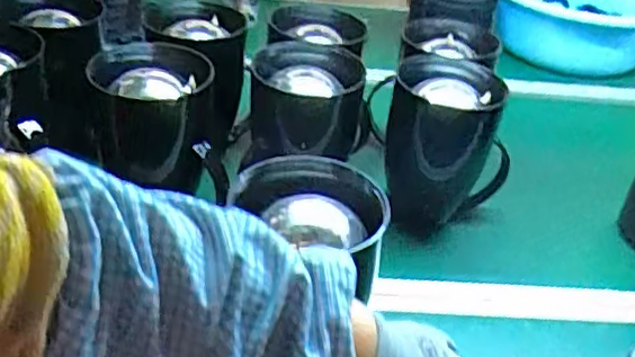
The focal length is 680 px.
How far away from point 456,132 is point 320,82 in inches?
7.30

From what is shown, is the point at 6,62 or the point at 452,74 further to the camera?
the point at 452,74

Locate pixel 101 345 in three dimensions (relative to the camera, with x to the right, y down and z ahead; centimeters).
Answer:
(-10.6, 8.2, 34.1)

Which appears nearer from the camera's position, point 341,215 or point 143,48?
point 341,215

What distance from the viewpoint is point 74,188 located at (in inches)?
13.24

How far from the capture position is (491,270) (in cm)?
89.0

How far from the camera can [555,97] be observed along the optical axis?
3.867ft

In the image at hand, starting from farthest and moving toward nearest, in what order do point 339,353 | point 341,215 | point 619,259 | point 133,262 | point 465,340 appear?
point 619,259 > point 465,340 > point 341,215 > point 339,353 > point 133,262

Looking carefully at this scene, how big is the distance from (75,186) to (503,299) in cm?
54.1

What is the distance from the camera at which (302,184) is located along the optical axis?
2.026ft

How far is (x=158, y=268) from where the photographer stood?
0.360 metres

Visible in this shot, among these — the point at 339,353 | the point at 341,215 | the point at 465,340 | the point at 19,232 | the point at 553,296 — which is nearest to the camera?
the point at 19,232

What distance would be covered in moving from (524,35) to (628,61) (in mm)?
240

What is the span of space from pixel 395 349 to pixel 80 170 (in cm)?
23.5

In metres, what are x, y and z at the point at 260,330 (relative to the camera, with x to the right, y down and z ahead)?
(-0.032, 0.085, 0.388)

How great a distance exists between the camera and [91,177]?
34.6cm

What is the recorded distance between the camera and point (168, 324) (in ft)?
1.185

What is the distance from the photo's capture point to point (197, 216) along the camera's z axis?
0.391 m

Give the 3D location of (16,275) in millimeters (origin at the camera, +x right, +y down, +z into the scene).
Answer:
(-129, 41, 297)

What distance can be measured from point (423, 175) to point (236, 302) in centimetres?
52.9

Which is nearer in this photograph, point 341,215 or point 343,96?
point 341,215

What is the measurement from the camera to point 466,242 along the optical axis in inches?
34.56

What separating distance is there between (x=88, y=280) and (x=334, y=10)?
2.273ft
